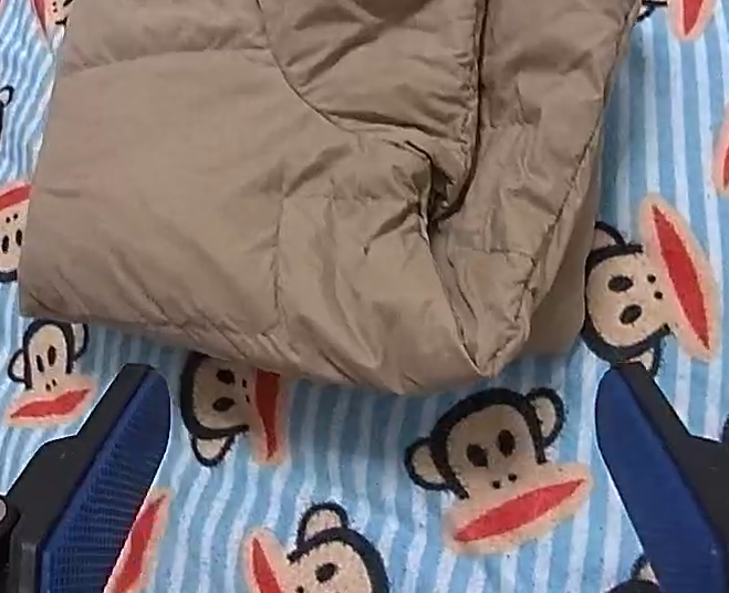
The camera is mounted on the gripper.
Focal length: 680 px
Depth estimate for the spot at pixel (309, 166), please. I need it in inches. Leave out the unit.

10

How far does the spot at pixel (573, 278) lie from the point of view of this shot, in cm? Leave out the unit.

29

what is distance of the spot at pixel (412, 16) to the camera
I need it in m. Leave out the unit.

0.27

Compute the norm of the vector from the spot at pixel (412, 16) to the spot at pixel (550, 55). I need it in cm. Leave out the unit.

6

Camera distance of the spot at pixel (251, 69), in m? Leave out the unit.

0.28

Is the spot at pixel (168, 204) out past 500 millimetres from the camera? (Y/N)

N.

